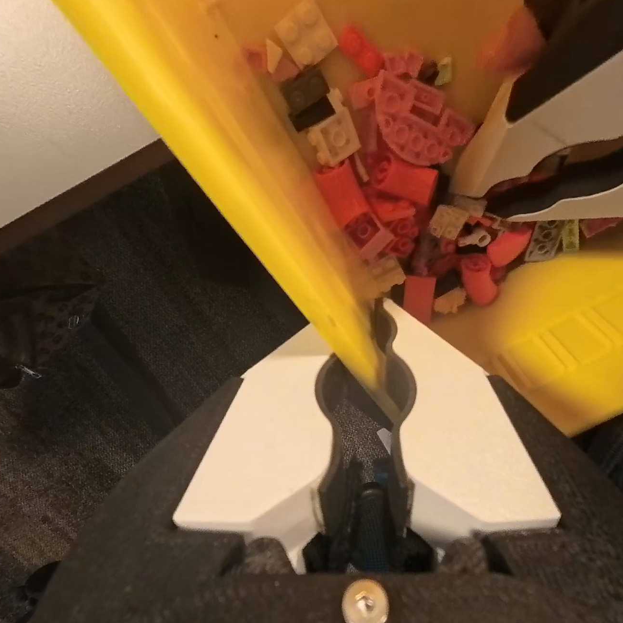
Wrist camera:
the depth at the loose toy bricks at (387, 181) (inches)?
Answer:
6.5 inches.
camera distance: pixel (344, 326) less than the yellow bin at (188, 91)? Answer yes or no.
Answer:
No.
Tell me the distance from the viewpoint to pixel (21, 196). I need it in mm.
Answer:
180 millimeters.
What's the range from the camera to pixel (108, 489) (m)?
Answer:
1.065 meters.
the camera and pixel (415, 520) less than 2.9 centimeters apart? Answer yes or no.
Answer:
No.
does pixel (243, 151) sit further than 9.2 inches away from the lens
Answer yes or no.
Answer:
No.
